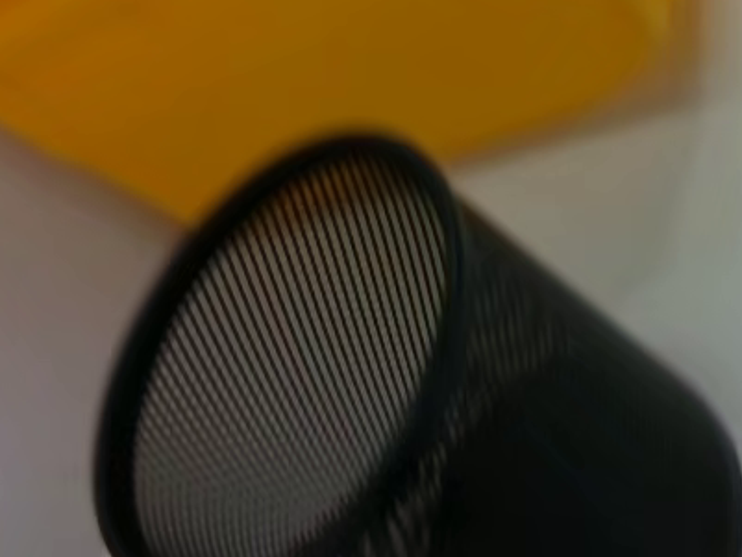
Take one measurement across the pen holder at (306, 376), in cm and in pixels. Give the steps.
Physical size ~ 10.0 cm
Opposite edges: (123, 348), (643, 348)
Size in pixels = 643 - 123 = 520 px
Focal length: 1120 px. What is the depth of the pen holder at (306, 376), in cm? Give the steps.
Depth = focal length * physical size / size in pixels = 1120 * 10.0 / 520 = 21.5 cm
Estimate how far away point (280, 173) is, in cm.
22.0
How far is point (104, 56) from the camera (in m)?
0.31
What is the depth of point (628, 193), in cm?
30.2
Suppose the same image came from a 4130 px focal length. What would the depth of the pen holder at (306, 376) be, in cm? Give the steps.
Depth = focal length * physical size / size in pixels = 4130 * 10.0 / 520 = 79.4 cm
